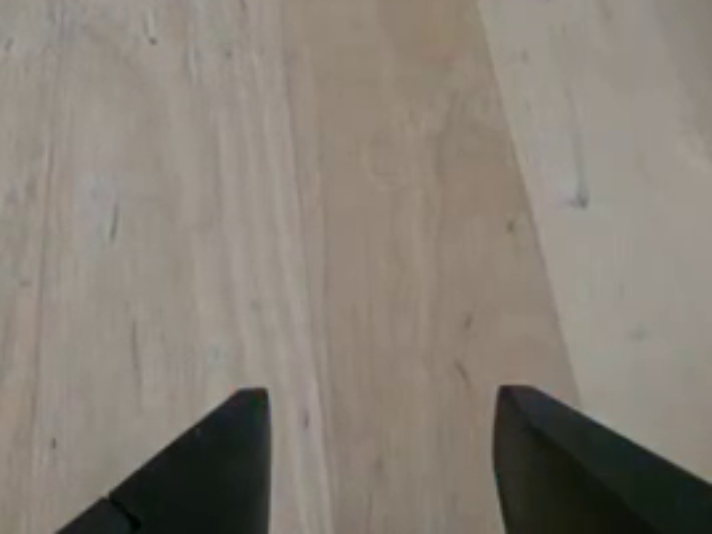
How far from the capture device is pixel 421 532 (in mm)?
138

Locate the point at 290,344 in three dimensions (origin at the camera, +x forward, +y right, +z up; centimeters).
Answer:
(14.9, -1.2, -1.3)

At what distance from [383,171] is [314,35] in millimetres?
38

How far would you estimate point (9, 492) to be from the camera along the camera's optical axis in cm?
12.5

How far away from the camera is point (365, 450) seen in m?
0.14

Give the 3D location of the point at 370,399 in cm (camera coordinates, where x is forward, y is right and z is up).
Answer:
(14.7, 0.2, -2.3)

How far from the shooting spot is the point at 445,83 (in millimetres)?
189

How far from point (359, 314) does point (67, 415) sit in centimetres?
5.3

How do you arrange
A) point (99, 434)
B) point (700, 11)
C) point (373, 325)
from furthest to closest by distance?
1. point (700, 11)
2. point (373, 325)
3. point (99, 434)

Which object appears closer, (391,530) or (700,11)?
(391,530)

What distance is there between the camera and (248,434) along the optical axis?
0.09m

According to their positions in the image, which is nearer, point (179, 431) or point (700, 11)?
point (179, 431)

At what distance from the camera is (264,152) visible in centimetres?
16.8

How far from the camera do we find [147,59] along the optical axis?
6.82 inches

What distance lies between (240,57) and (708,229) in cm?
10.4

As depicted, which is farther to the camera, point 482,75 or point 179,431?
point 482,75

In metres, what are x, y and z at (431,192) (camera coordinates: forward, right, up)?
(0.173, 0.015, 0.015)

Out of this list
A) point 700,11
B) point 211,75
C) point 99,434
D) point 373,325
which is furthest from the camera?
point 700,11

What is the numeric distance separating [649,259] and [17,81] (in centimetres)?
13.0

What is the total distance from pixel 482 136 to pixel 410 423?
68 millimetres

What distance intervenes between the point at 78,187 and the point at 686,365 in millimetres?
118

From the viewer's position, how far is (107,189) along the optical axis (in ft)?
0.51

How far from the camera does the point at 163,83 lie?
171 millimetres
